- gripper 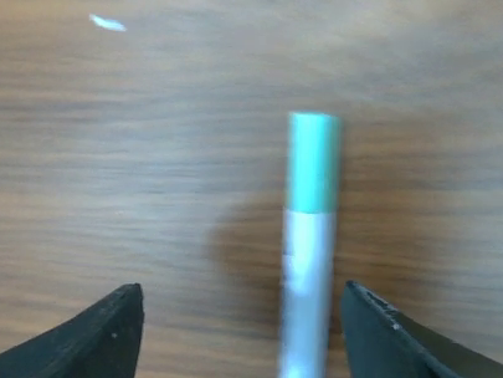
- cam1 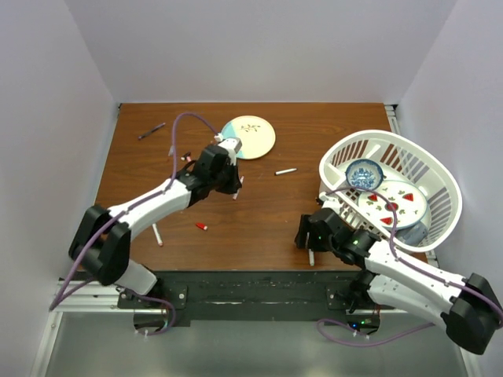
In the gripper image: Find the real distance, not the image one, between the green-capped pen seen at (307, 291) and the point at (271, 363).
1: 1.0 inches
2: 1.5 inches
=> 2
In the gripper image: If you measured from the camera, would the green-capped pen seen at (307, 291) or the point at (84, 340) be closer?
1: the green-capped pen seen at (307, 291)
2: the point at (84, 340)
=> 2
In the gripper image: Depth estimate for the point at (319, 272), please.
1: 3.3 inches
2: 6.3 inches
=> 2
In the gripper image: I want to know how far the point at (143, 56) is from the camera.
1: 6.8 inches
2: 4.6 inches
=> 1
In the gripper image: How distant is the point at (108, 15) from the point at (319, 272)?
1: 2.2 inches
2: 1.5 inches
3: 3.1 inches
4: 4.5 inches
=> 4
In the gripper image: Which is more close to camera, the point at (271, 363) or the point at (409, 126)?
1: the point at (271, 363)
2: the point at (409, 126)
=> 2
